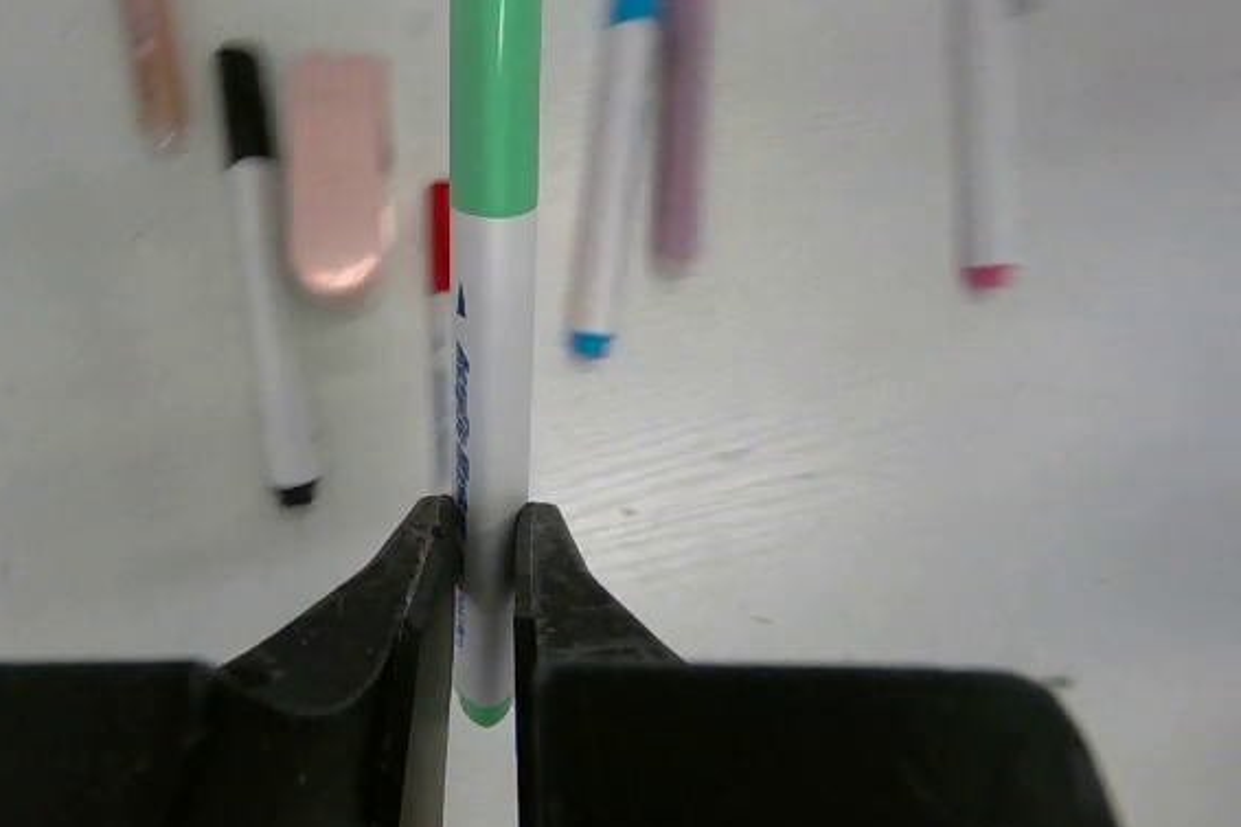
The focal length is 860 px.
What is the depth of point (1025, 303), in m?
0.272
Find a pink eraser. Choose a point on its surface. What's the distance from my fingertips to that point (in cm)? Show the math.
Where the fingertips would meet: pixel (491, 522), depth ≈ 14.9 cm
Pink eraser: pixel (336, 93), depth ≈ 20.4 cm
Ahead = object depth − fingertip depth = 20.4 − 14.9 = 5.5 cm
Right of the fingertips ≈ -3.9 cm
Down from the fingertips ≈ -9.6 cm
Total distance = √(ahead² + right² + down²) = √(5.5² + (-3.9)² + (-9.6)²) = 11.7 cm
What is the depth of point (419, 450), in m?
0.249
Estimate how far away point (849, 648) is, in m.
0.277
